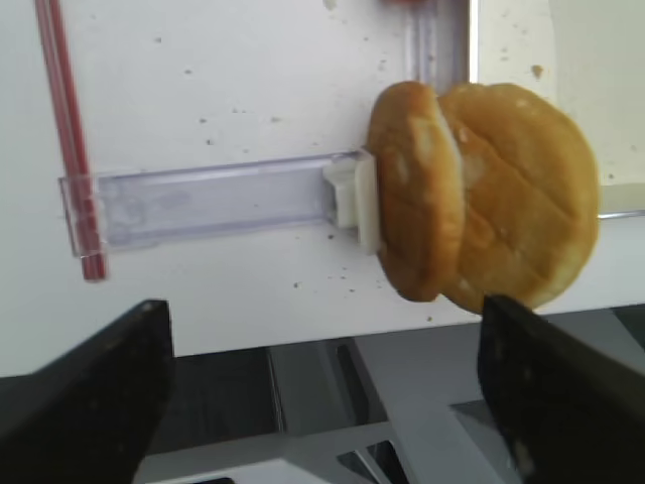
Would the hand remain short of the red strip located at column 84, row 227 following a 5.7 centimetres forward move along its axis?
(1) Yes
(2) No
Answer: 1
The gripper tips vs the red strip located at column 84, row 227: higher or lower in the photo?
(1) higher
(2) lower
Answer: 2
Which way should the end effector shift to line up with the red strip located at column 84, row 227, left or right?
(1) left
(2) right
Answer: 1
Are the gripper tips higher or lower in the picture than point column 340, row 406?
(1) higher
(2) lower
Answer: 1
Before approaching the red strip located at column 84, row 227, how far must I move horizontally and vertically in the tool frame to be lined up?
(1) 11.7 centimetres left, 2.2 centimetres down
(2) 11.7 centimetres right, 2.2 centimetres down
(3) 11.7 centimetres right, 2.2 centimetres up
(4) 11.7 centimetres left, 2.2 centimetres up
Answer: 1
